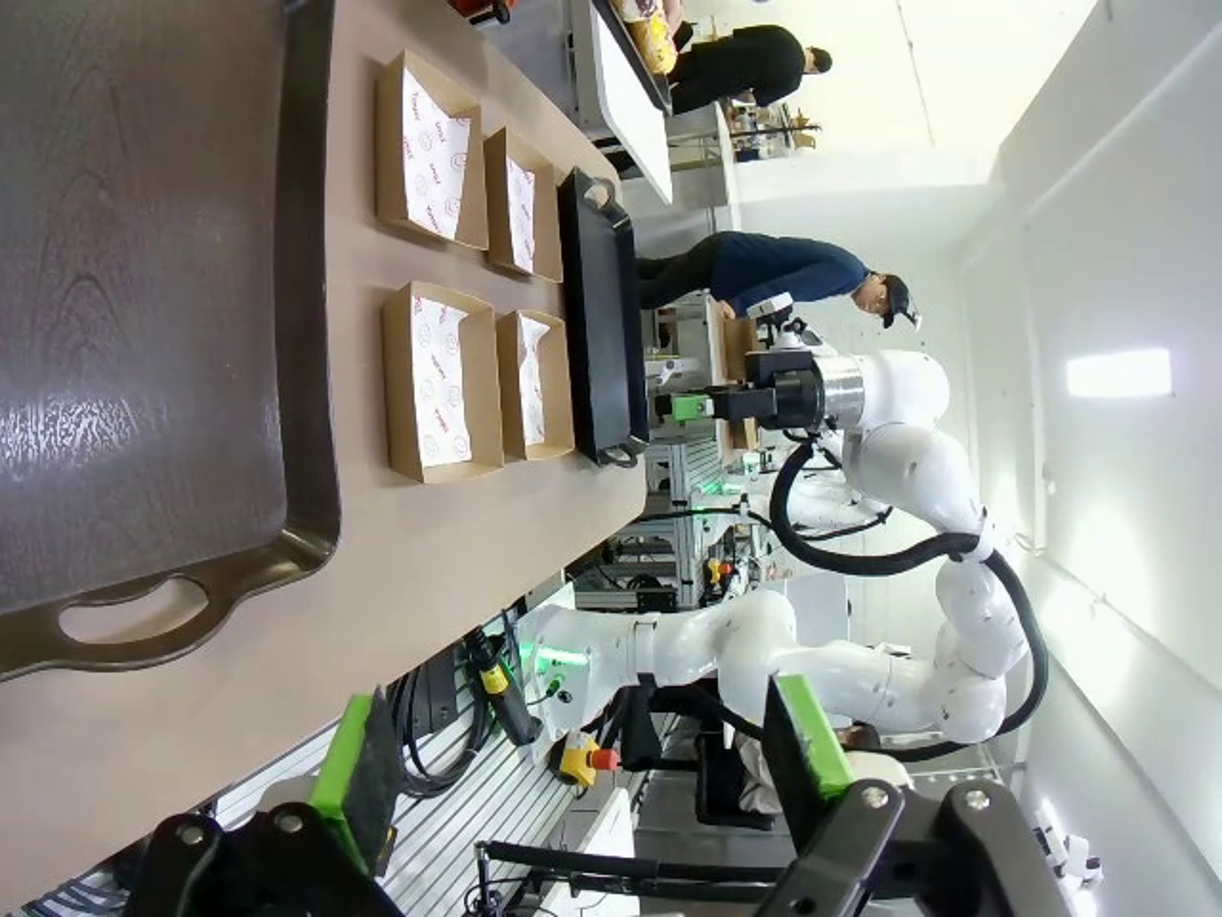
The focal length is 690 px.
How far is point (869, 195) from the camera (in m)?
3.868
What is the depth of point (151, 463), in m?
0.281
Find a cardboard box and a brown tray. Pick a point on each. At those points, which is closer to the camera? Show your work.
Cardboard box: pixel (478, 329), depth ≈ 59.0 cm
Brown tray: pixel (167, 449), depth ≈ 29.1 cm
Depths: 29.1 < 59.0
Closer to the camera: brown tray
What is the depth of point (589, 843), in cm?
107.5
